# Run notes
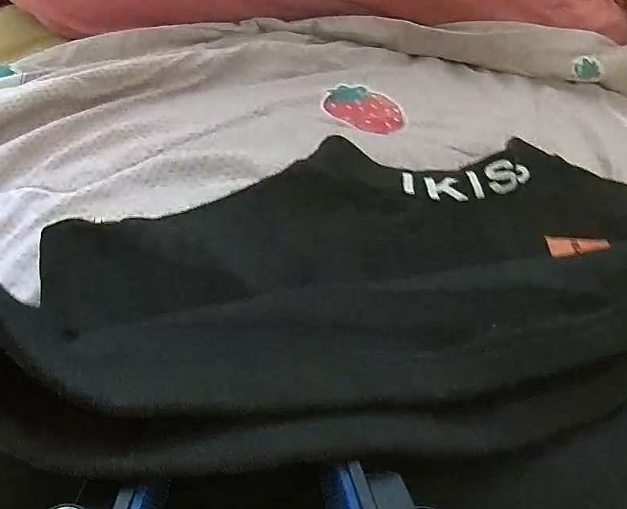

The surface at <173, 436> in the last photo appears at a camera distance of 9.0 cm.
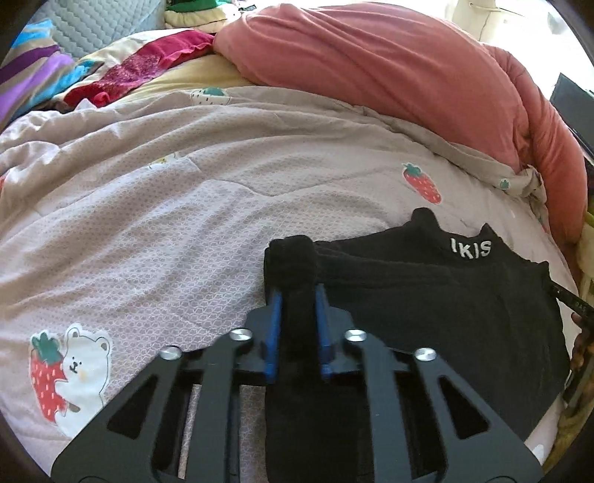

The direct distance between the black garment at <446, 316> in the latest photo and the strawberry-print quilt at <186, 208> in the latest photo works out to 21.8 cm.
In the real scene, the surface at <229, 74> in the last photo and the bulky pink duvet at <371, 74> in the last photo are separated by 29.3 cm, point to point.
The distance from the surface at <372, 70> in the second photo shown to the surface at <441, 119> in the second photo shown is 14.8 cm.
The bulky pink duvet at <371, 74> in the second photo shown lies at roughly 28.3 cm from the camera.
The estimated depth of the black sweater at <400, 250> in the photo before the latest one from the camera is 22.1 cm.
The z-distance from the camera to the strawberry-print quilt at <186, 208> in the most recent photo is 16.5 cm.
